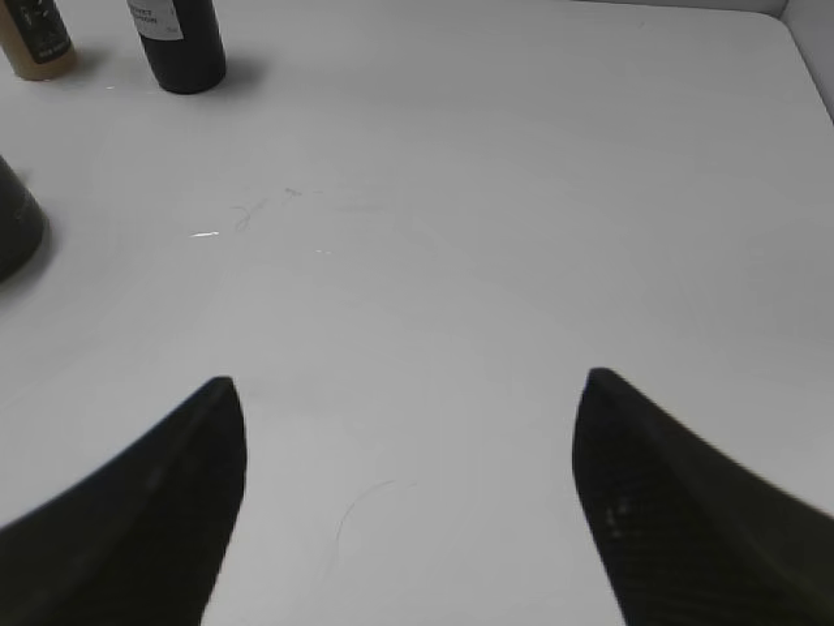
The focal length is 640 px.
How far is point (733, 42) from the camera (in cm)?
57.2
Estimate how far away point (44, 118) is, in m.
0.501
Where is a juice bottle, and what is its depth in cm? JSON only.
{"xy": [37, 39], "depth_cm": 50.8}
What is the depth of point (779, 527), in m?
0.072
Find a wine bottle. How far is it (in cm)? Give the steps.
Position in the image: (179, 43)
Edges: (145, 51), (219, 32)
Size in the image = sqrt((219 - 145)^2 + (51 - 32)^2) = 76 px
Physical size ≈ 5.7 cm
Distance = focal length * physical size / size in the image = 640 * 5.7 / 76 = 48.0 cm
